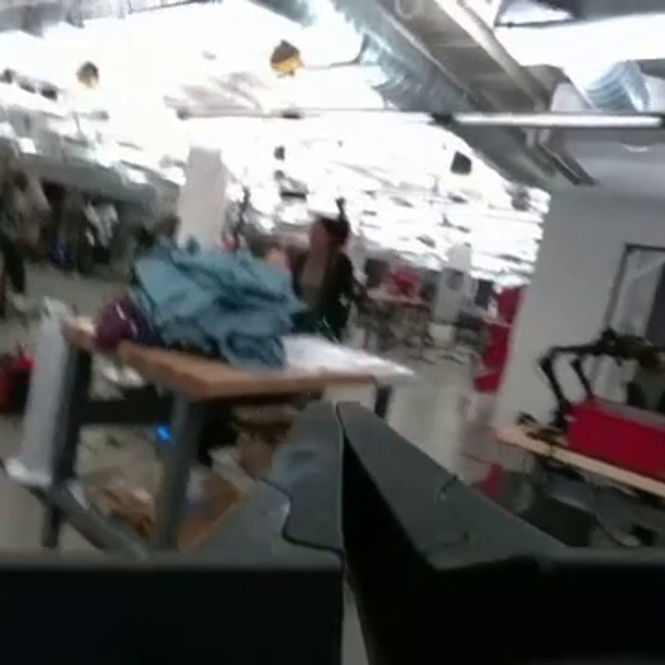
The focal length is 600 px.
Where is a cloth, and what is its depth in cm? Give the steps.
Pixel: (217, 302)
Edge pixels: (134, 277), (292, 324)
Size in pixels = sqrt((292 - 134)^2 + (324 - 277)^2) = 165 px
Physical size ≈ 54.1 cm
Depth = focal length * physical size / size in pixels = 600 * 54.1 / 165 = 196.7 cm
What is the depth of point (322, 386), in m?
2.029
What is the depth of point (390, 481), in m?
0.074
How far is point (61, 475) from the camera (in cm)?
213.8
